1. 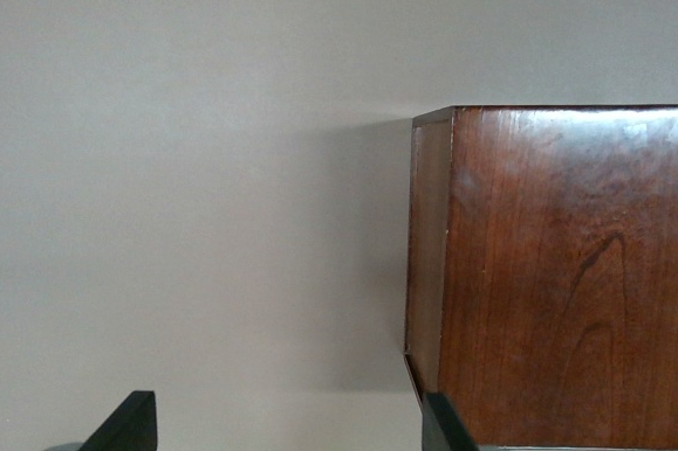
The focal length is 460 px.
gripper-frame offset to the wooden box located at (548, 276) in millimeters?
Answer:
right by 229; up by 10; forward by 266
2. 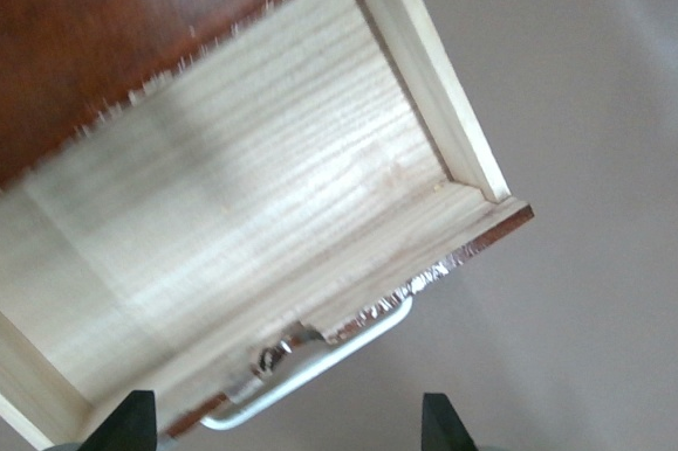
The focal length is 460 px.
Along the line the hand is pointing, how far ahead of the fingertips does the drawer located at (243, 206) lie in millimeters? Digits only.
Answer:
144
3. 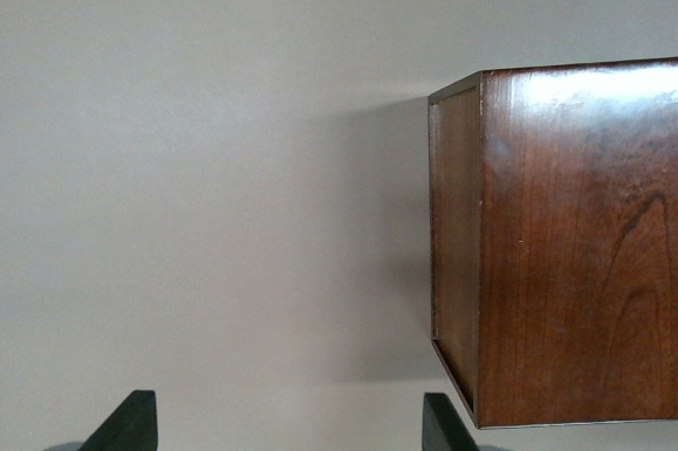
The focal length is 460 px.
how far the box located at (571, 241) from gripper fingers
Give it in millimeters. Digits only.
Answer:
353
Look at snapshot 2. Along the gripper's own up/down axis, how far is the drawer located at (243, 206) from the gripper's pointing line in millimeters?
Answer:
up by 76
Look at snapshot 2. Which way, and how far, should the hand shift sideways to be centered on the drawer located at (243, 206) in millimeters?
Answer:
left by 39
